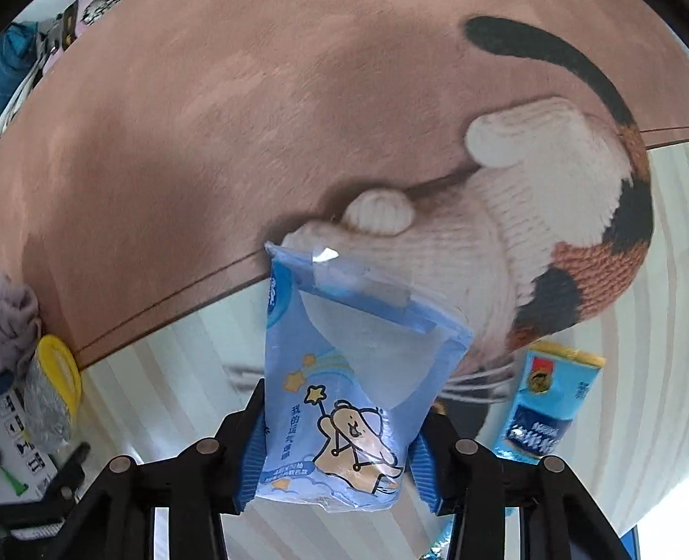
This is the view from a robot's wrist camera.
1. How far from the camera would you say the point at [330, 374] is?
approx. 81 mm
2. How far off is the light blue tissue pack at [348, 394] from whoever took this picture?
approx. 80 mm
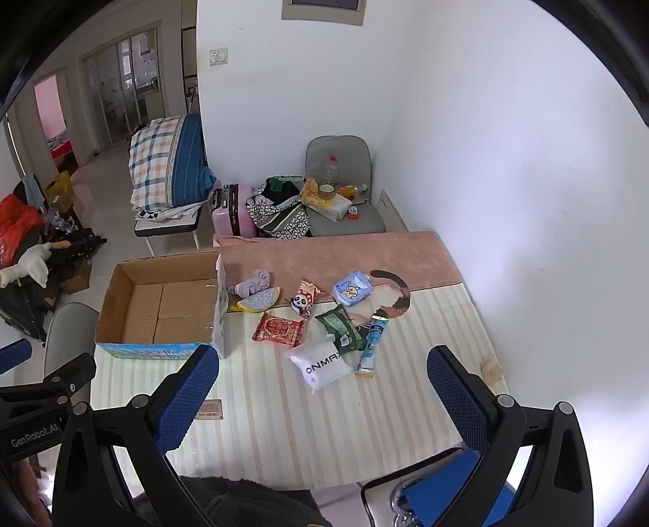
3. How far from the camera would you say the yellow-edged sponge at [260, 302] is?
approx. 632 mm
4. How far off is the empty cardboard box at [162, 308] from whoever took this picture?
approx. 605 mm
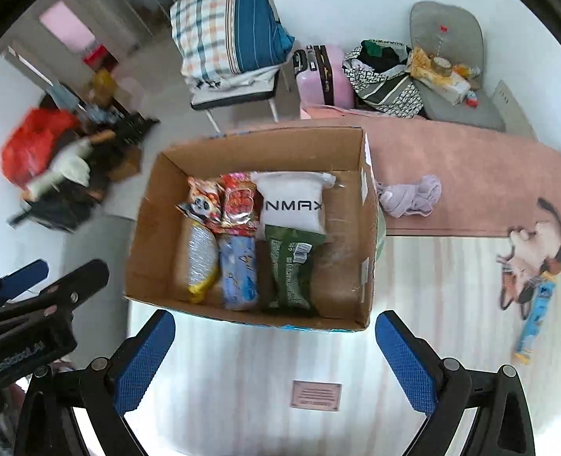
5. How far from the camera would you say the shiny dark-green foil bag at [290, 271] is?
approx. 302 mm
6. How far off is the striped bed cover at [256, 369] from whoever took this picture?
approx. 336 mm
